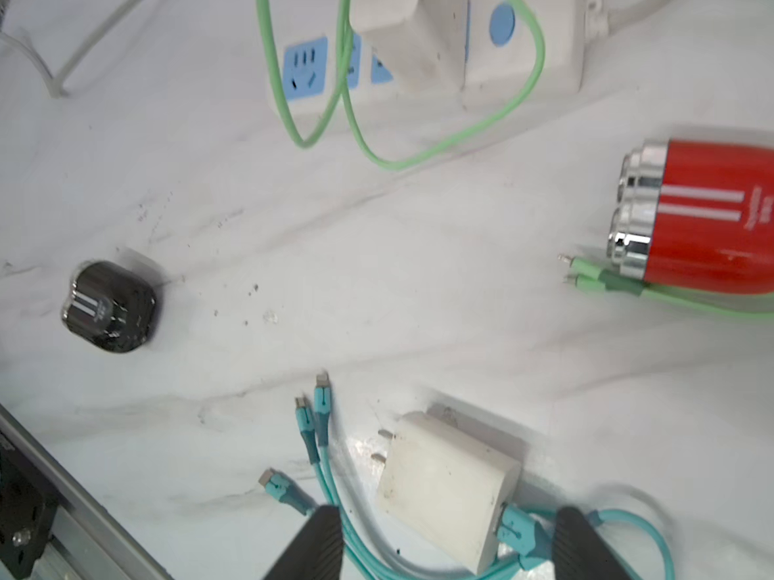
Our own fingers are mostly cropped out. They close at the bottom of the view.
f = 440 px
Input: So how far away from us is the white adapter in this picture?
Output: The depth is 17.2cm.
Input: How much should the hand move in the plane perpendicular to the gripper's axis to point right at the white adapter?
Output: Approximately 1.6cm left and 10.5cm up.
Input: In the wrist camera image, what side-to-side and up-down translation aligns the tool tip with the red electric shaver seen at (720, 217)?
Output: Adjust 10.4cm right and 3.4cm up.
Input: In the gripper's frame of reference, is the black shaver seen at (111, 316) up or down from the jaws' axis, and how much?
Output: Shift 7.4cm down.
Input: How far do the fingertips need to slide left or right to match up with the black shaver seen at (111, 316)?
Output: Should be 24.9cm left.
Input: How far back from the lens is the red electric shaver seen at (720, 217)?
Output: Somewhere near 17.1cm.
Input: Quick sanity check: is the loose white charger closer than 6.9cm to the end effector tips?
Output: no
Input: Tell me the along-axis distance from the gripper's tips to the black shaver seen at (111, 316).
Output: 21.6cm from the fingertips.
